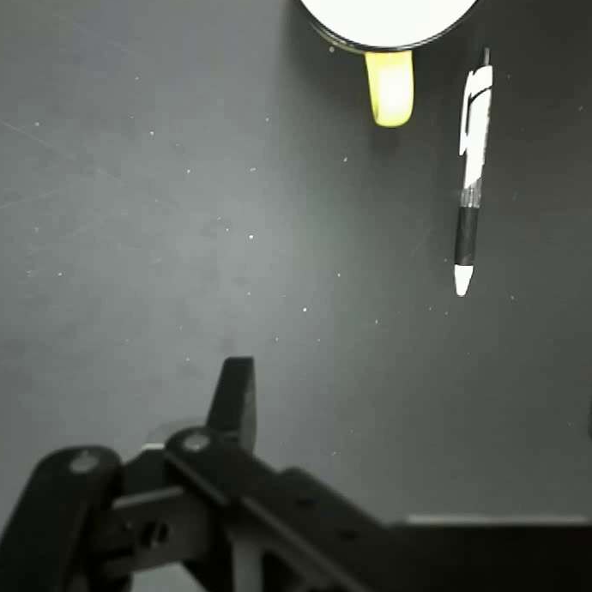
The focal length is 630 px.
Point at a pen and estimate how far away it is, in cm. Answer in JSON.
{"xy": [474, 172], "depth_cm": 36.2}
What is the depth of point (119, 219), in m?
0.38
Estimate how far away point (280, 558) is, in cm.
8.9
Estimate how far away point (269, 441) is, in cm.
42.5
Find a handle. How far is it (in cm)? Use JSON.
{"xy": [391, 90], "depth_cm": 28.6}
